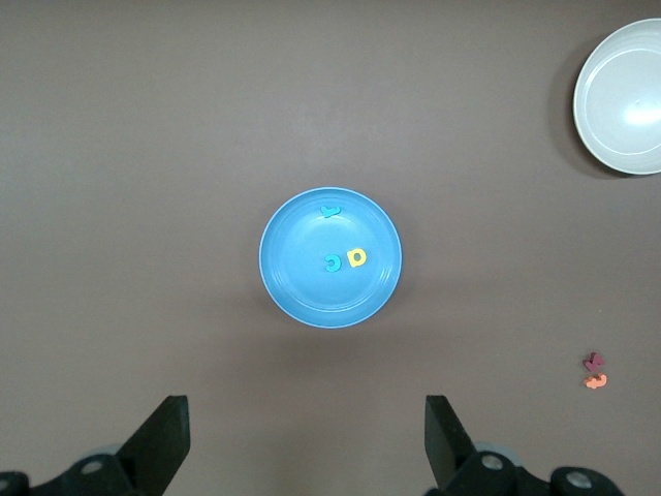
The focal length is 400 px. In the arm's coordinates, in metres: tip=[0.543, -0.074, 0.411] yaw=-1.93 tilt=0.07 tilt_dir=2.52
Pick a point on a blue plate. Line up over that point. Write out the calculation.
Blue plate: pixel (328, 248)
Going straight down, the gripper lands at: (332, 250)
Gap right in the image ≈ -0.005 m
Gap up in the image ≈ 0.002 m
Image right, in the arm's axes = (cos(yaw), sin(yaw)) = (cos(-1.93), sin(-1.93)) = (-0.352, -0.936)
Image up, in the arm's axes = (-sin(yaw), cos(yaw)) = (0.936, -0.352)
Move = gap right × image right + gap up × image up = -0.005 × (-0.352, -0.936) + 0.002 × (0.936, -0.352) = (0.004, 0.004) m
New position = tip + move = (0.543, -0.074) + (0.004, 0.004) = (0.547, -0.070) m
Length of the move = √(0.004² + 0.004²) = 0.006 m
Lined up already (within 0.02 m)? 0.006 < 0.02, so yes
